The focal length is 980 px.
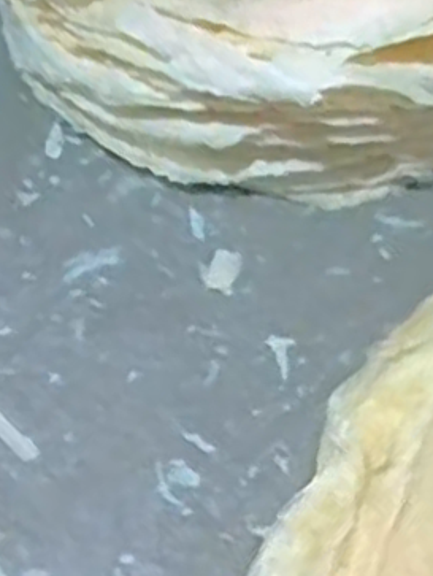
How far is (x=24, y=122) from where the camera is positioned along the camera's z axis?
0.59 meters

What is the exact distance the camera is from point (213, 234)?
558 mm

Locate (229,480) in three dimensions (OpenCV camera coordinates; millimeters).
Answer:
(6, 94, 497)

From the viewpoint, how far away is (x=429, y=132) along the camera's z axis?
1.759ft

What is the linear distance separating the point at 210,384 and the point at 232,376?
0.041 feet

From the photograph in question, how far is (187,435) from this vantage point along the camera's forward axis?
0.51 metres

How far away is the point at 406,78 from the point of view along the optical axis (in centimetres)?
49.9

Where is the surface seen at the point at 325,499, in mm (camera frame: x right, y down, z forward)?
(49, 96, 468)

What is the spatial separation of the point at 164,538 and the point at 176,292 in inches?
5.13

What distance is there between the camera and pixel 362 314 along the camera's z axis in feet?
1.77

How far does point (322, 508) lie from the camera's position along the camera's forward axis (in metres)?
0.47

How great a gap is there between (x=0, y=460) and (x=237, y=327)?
14.1 centimetres

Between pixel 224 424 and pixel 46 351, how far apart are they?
0.10m

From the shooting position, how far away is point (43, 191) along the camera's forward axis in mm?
565

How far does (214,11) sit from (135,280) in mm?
153

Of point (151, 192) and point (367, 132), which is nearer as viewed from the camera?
point (367, 132)

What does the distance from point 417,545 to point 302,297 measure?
153 millimetres

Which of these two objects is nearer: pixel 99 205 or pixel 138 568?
pixel 138 568

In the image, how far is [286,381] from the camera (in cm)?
52.1

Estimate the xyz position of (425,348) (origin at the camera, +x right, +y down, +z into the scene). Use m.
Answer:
(0.106, 0.030, 0.514)

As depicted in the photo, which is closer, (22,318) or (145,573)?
(145,573)
